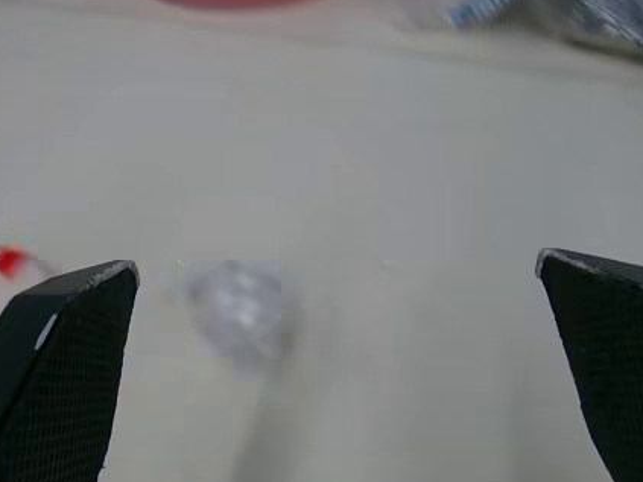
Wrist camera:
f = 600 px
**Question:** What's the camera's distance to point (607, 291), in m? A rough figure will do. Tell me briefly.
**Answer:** Point (607, 291) appears at a camera distance of 0.08 meters.

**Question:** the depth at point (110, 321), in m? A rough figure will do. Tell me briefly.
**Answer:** Measured from the camera, point (110, 321) is 0.09 meters away.

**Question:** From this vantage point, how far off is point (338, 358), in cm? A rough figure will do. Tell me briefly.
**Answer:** The estimated depth of point (338, 358) from the camera is 19 centimeters.

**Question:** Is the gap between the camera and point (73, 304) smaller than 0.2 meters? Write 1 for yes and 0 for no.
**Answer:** 1

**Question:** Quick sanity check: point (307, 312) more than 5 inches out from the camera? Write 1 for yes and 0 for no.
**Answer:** 1

